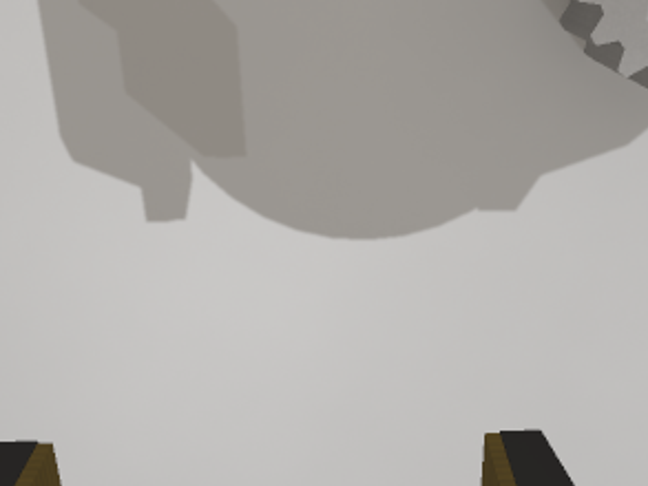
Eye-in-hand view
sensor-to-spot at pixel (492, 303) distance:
18.0 centimeters
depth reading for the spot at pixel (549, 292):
17.9 centimeters
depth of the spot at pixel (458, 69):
16.2 centimeters
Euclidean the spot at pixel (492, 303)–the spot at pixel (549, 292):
1.3 centimeters
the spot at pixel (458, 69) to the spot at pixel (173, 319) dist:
7.9 centimeters
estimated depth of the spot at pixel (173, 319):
18.1 centimeters
